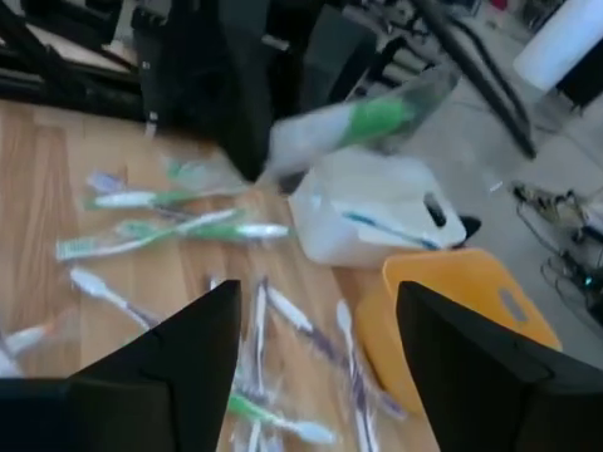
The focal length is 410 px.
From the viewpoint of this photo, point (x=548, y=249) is 288.5 cm away.
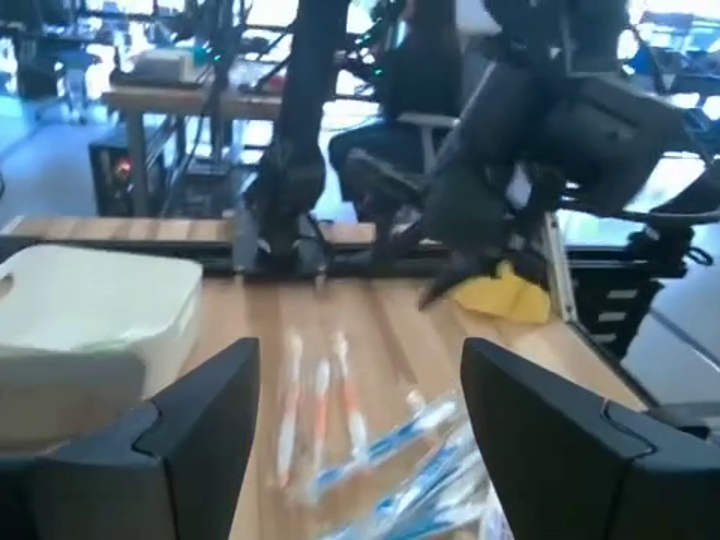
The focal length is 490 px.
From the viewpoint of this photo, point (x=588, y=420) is 7.0 cm away.
